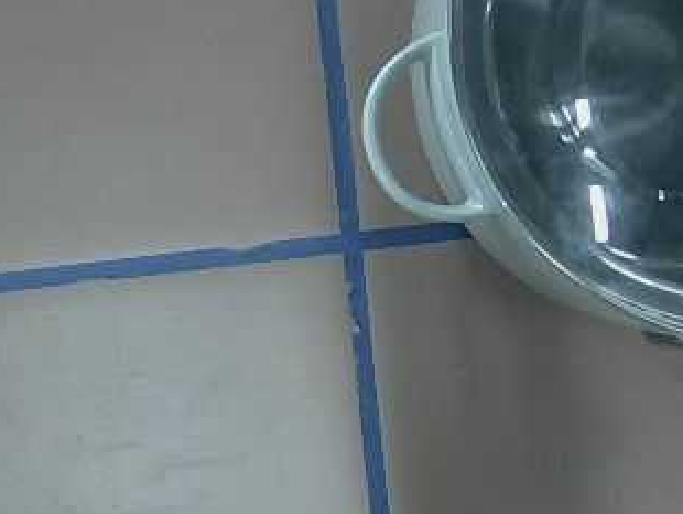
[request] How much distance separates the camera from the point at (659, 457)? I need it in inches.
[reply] 21 in
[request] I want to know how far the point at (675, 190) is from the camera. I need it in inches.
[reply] 19 in
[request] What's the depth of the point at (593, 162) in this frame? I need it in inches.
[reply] 19 in
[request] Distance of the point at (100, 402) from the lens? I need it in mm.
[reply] 527 mm
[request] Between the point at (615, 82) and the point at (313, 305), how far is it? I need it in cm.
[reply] 18 cm
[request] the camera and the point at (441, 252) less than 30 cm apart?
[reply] no
